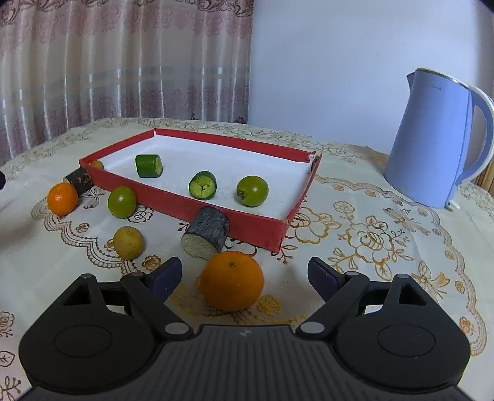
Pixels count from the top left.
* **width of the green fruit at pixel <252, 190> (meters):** 0.035
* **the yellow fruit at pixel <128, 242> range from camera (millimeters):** 176
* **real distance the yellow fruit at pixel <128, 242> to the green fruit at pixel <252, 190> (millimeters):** 136
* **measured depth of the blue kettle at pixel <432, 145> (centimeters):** 27.2
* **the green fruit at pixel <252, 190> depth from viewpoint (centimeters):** 24.7
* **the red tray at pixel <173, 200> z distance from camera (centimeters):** 22.0
